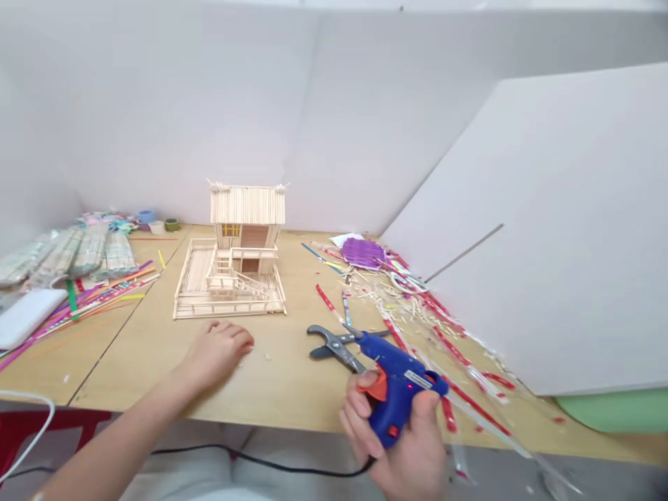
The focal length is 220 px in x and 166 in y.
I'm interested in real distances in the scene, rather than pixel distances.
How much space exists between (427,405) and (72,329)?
0.55m

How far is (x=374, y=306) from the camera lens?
0.57m

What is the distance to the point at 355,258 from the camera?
2.353 feet

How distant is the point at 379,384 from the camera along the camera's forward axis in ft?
0.84

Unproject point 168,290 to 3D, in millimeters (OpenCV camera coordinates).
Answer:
(-366, 126, 410)

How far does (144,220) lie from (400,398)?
0.77 meters

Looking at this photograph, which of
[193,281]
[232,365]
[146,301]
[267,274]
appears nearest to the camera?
[232,365]

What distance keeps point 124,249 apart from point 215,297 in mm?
344

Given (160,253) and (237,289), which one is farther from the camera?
(160,253)

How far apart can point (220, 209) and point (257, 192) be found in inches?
3.47

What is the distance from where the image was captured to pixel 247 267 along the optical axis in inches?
21.90

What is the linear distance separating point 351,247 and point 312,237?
0.427 feet

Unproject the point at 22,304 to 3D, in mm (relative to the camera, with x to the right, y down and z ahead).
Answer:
(-587, 144, 245)

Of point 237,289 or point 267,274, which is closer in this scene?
point 237,289

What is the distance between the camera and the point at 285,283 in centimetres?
55.3

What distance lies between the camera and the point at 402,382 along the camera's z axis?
0.26 metres

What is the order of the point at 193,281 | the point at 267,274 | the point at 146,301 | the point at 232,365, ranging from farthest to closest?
the point at 267,274 > the point at 193,281 > the point at 146,301 > the point at 232,365

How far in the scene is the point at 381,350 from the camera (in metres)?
0.25

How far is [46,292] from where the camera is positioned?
0.912ft

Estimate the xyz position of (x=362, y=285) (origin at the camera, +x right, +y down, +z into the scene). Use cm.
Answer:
(6.5, 12.0, 62.6)

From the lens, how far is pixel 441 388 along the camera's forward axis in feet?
0.88

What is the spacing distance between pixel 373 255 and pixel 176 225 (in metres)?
0.64

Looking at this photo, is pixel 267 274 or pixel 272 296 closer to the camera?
pixel 272 296
